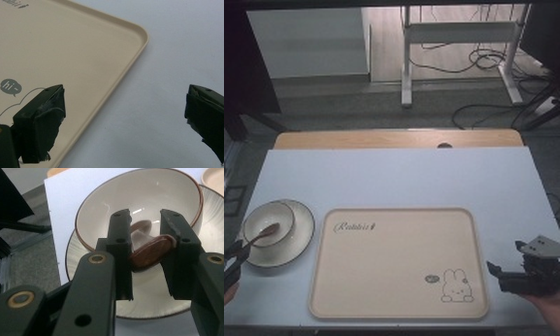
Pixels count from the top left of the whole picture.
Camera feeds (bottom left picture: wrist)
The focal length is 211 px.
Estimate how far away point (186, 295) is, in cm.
8.9
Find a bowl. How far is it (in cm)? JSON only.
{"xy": [153, 189], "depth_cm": 22.5}
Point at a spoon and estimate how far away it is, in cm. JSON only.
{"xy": [151, 252], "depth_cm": 8.8}
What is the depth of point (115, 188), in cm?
22.7
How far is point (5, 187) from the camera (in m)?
1.161
